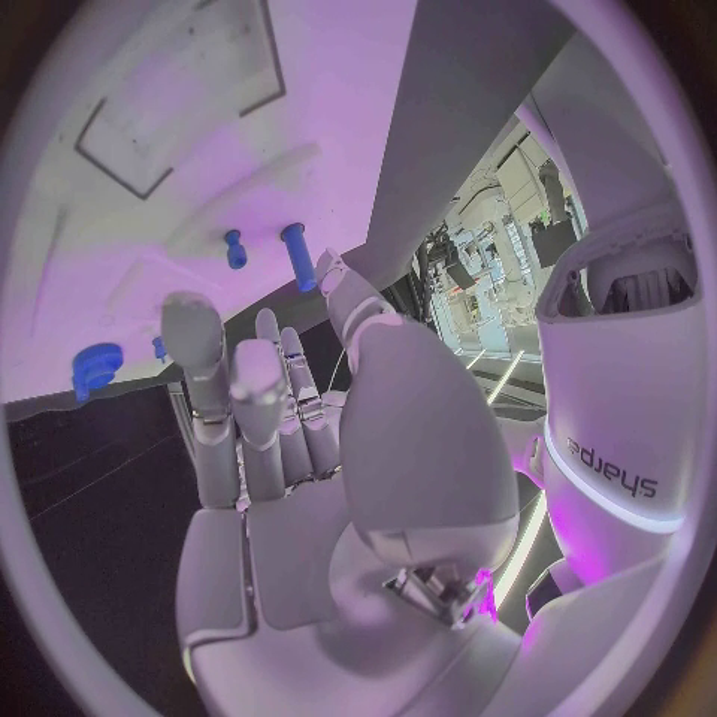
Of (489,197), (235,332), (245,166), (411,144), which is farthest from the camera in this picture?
(489,197)

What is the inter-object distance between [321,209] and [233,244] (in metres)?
0.077

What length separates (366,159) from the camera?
0.121 meters

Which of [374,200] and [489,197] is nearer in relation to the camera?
[374,200]

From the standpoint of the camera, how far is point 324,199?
0.141 meters

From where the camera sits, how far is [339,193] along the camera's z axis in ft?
0.470

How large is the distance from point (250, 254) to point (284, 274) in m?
0.074

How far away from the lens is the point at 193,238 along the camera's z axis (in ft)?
0.318

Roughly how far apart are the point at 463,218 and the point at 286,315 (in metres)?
2.670

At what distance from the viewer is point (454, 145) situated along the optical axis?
13.5cm

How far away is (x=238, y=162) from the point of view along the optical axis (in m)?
0.074

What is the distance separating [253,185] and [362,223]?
0.460 ft

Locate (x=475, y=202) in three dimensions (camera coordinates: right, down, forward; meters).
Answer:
(1.470, -1.475, 1.856)

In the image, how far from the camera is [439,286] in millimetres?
3286

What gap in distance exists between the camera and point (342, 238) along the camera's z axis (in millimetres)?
215

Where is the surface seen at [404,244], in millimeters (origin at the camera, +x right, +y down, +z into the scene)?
(97, -168, 344)

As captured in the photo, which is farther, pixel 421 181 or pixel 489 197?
pixel 489 197

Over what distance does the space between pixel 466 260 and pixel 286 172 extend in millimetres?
3400

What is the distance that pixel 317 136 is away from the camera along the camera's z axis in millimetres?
87

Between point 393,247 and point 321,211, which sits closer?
point 321,211

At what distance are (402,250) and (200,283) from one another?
13.69 inches

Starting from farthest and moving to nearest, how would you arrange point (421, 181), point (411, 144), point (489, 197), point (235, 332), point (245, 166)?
point (489, 197) → point (235, 332) → point (421, 181) → point (411, 144) → point (245, 166)

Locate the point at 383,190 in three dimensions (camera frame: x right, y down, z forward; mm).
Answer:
(30, -128, 167)
